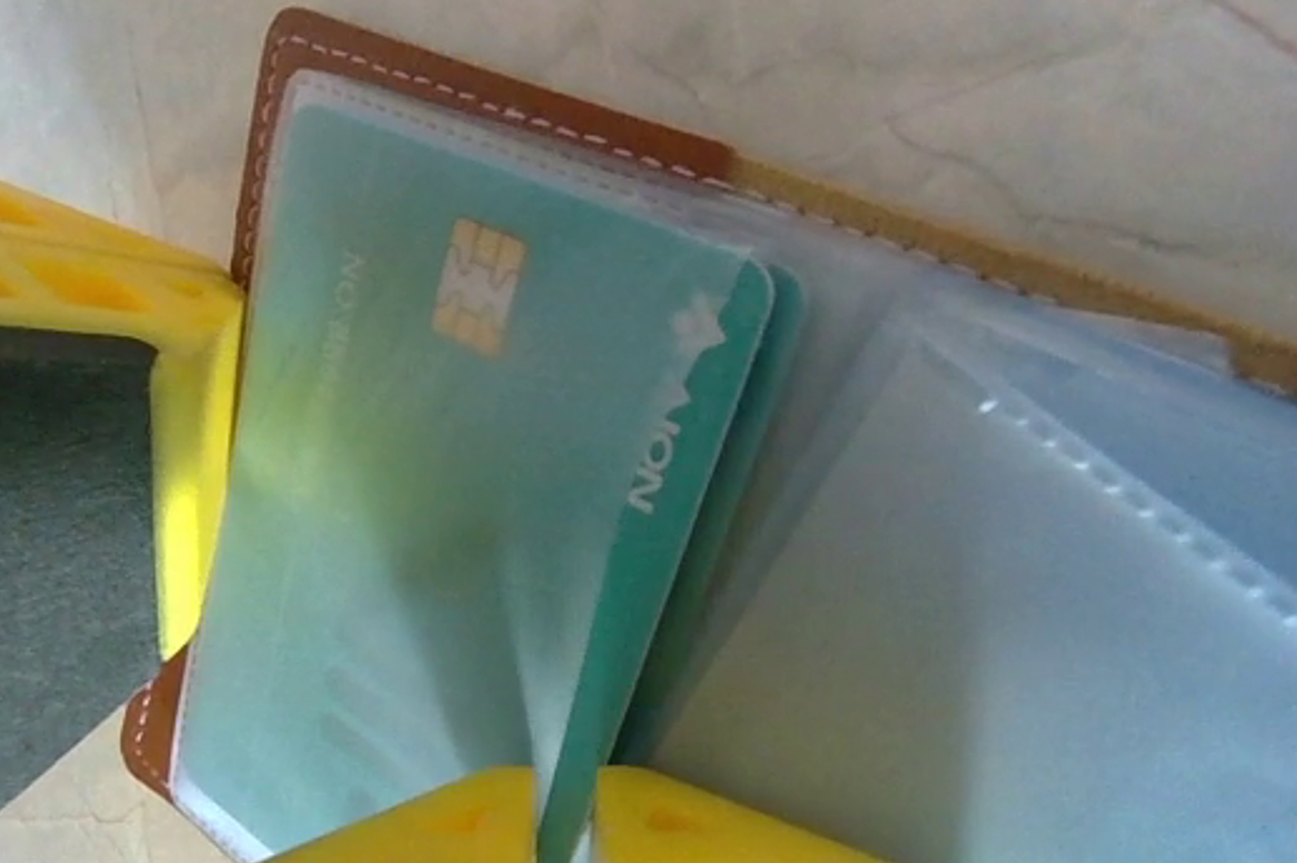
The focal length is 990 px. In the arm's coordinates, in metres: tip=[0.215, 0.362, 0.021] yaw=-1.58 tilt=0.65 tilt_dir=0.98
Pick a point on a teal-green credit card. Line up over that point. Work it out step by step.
Teal-green credit card: at (435, 495)
Where the gripper would land: (610, 780)
Gap right in the picture ~ -0.015 m
Gap up in the picture ~ 0.029 m
Picture right, in the arm's axes = (cos(yaw), sin(yaw)) = (cos(-1.58), sin(-1.58)) = (-0.009, -1.000)
Picture up, in the arm's axes = (-sin(yaw), cos(yaw)) = (1.000, -0.009)
Move = gap right * picture right + gap up * picture up = -0.015 * (-0.009, -1.000) + 0.029 * (1.000, -0.009) = (0.029, 0.015) m
New position = tip + move = (0.215, 0.362) + (0.029, 0.015) = (0.244, 0.377) m
Length of the move = sqrt(0.029**2 + 0.015**2) = 0.033 m
Lined up already (within 0.02 m)? 0.033 >= 0.02, so no
